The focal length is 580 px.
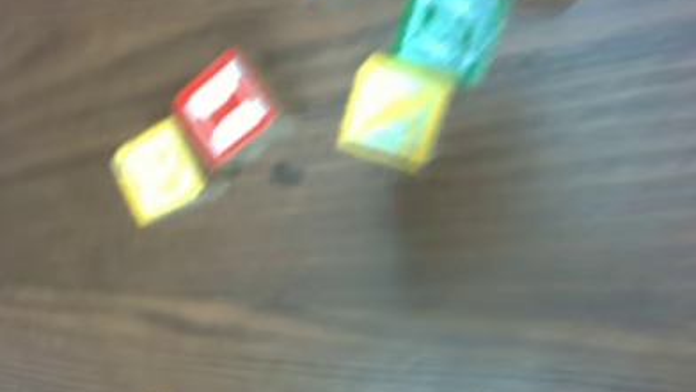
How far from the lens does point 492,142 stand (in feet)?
0.703

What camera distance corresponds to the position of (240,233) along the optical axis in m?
0.242

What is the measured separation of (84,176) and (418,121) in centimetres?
15.8

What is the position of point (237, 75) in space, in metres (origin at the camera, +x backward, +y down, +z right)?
(-0.201, -0.042, -0.039)

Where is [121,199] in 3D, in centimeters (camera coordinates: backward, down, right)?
(-25.3, 0.2, -10.1)

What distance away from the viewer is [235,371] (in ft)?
0.818

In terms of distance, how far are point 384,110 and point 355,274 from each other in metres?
0.072

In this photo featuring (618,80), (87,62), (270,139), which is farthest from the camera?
(87,62)

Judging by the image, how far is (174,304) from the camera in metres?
0.253

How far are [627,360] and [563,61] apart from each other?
0.363 feet

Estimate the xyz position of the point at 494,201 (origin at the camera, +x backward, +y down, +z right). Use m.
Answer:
(-0.216, 0.002, 0.054)

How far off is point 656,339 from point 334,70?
15.4 centimetres

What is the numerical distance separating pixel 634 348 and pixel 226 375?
165 millimetres

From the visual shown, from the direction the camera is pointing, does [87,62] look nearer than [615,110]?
No

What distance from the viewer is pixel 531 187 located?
0.213 meters

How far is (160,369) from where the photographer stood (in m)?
0.259

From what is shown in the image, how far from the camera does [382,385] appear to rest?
0.234m

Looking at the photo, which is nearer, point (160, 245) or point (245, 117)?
point (245, 117)

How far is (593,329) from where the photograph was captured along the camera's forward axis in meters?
0.213

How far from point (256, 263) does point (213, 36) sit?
95 mm

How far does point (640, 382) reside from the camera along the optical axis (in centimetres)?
21.1

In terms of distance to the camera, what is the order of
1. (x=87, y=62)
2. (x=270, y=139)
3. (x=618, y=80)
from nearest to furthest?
1. (x=618, y=80)
2. (x=270, y=139)
3. (x=87, y=62)

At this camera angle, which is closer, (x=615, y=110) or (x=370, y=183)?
(x=615, y=110)
